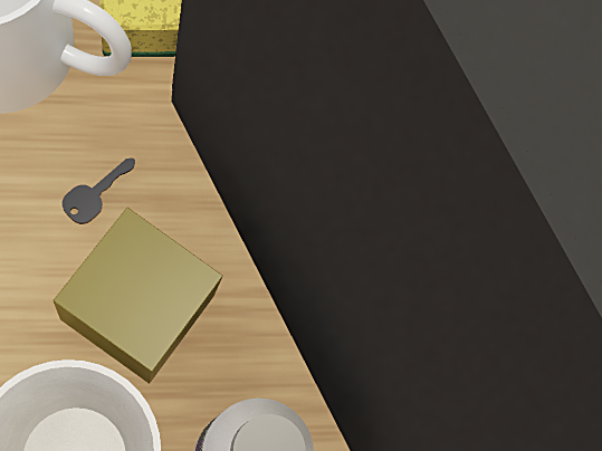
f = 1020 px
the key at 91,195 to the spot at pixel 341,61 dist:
26cm
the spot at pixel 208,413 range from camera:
53cm
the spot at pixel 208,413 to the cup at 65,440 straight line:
7cm
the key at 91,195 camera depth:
54cm
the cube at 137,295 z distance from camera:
48cm
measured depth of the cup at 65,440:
51cm
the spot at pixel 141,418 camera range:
45cm
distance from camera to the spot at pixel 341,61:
31cm
